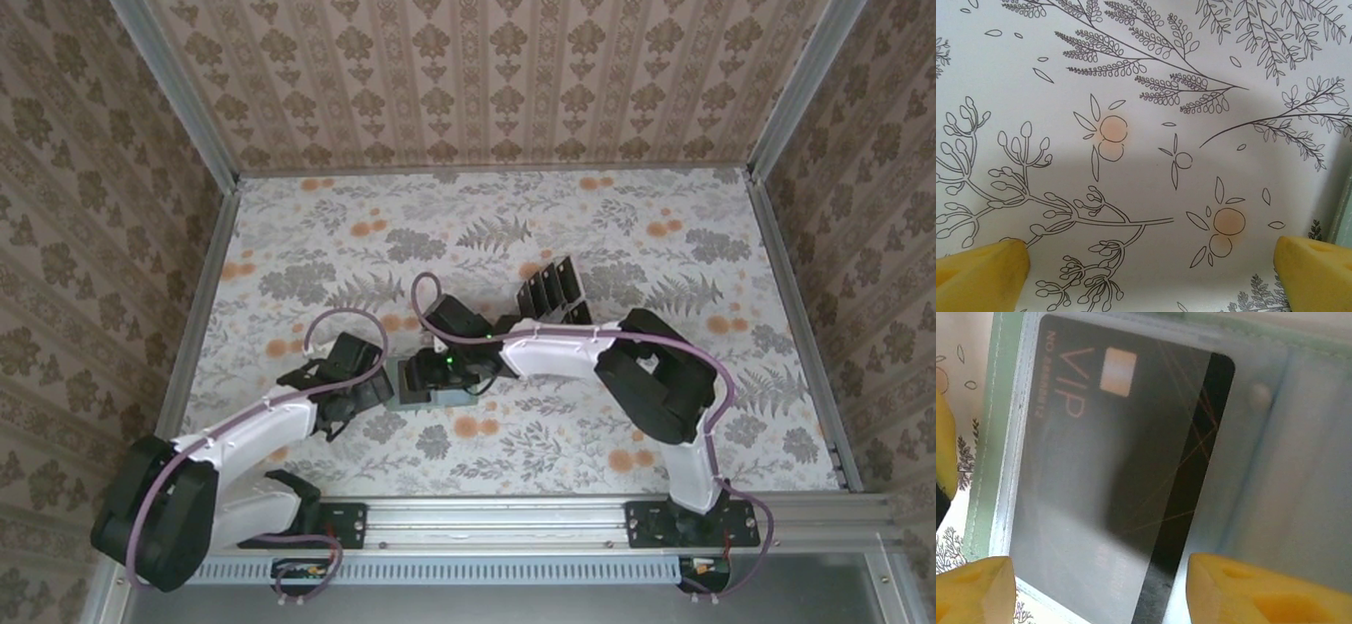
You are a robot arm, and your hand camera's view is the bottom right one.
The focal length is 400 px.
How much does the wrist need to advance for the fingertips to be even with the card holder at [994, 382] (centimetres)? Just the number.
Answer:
6.1
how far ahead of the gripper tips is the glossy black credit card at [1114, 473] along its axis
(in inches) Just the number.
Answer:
1.0
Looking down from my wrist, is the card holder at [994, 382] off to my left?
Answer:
Yep
